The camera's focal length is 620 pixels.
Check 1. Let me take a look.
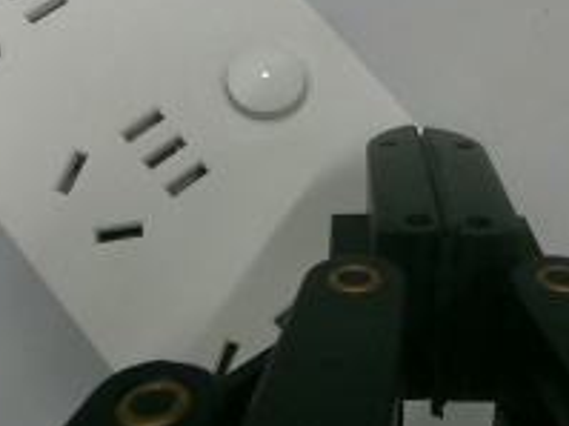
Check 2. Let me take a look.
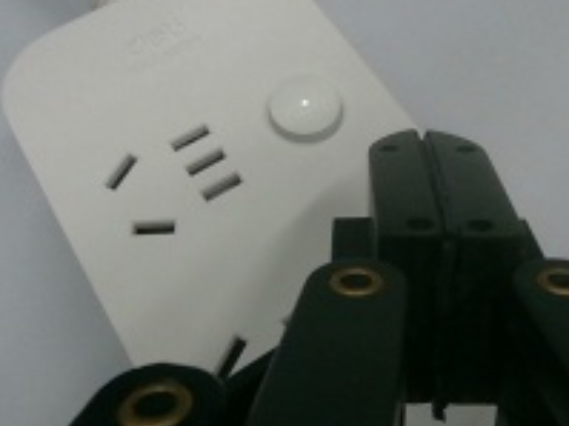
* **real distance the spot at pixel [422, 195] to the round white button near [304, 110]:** 0.043 metres.
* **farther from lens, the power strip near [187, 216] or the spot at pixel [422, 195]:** The power strip near [187, 216].
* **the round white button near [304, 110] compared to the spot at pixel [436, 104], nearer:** The round white button near [304, 110].
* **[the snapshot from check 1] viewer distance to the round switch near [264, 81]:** 0.115 metres.
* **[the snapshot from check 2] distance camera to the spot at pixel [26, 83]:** 0.134 metres.
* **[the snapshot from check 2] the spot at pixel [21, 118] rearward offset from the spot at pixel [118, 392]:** 0.066 metres.
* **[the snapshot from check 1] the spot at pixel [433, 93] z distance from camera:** 0.148 metres.
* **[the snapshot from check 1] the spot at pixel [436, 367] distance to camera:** 0.082 metres.
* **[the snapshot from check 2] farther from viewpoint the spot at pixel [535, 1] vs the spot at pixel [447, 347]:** The spot at pixel [535, 1].
